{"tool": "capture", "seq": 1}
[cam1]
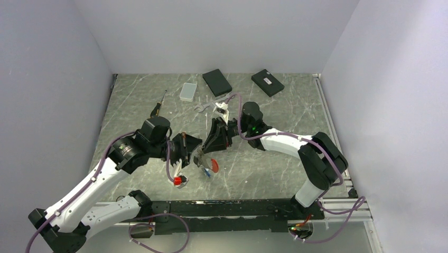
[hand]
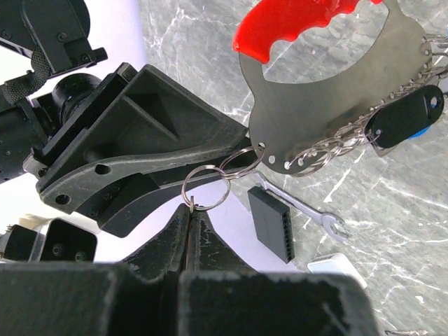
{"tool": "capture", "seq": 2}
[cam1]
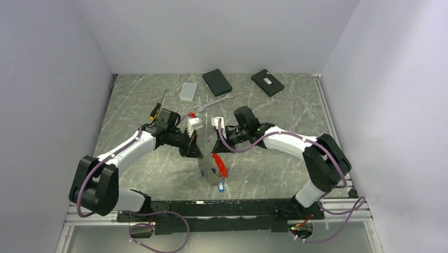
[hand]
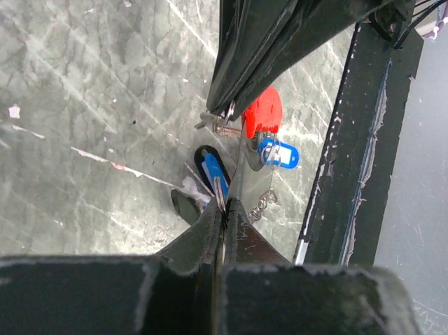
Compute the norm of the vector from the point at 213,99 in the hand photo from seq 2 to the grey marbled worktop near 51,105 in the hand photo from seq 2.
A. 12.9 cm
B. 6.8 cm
A
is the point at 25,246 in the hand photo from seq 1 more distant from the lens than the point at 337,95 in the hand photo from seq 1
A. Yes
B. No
A
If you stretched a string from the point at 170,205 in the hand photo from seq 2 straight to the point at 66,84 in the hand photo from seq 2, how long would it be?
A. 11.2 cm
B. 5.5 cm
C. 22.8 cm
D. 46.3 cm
A
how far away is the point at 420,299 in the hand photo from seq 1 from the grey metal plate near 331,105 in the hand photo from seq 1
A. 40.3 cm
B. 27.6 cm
A
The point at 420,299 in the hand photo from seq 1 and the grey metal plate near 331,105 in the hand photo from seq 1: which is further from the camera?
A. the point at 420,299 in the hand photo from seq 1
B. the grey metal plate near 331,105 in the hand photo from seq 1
A
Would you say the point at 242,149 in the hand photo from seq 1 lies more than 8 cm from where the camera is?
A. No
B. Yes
B
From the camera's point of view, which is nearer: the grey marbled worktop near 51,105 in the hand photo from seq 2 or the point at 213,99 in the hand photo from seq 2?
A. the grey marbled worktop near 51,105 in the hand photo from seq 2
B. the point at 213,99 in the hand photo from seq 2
B
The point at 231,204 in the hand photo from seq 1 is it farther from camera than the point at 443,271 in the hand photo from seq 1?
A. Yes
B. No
A
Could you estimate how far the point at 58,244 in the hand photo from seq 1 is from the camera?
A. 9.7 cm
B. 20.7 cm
B
